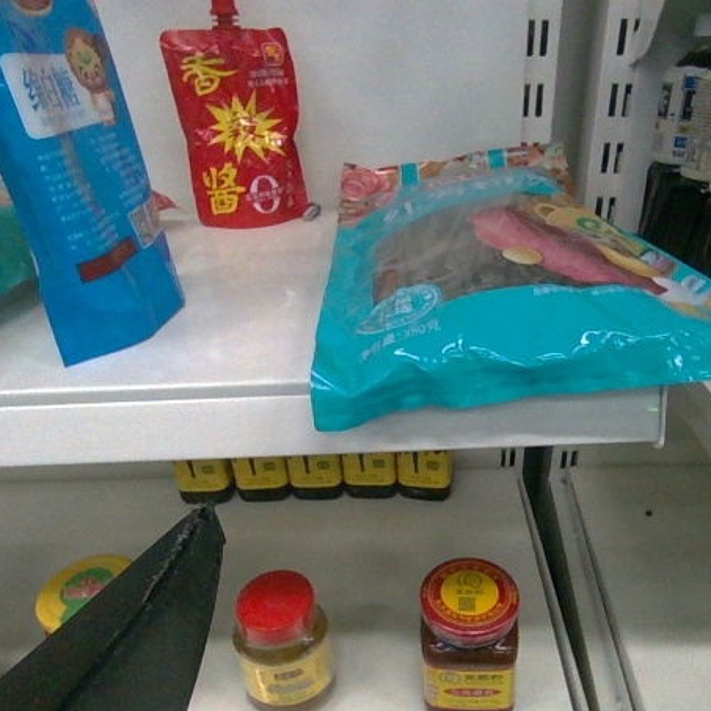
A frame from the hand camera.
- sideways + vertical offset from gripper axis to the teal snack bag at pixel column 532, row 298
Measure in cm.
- 4.4cm right; 3.7cm down
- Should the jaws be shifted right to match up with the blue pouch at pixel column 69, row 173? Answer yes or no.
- no
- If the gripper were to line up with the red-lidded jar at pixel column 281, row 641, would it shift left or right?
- left
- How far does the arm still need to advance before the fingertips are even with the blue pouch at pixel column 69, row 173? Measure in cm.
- 22.4cm
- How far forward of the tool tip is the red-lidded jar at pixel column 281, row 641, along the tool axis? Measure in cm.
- 20.8cm
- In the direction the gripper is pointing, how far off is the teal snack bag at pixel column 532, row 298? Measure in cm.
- 18.8cm
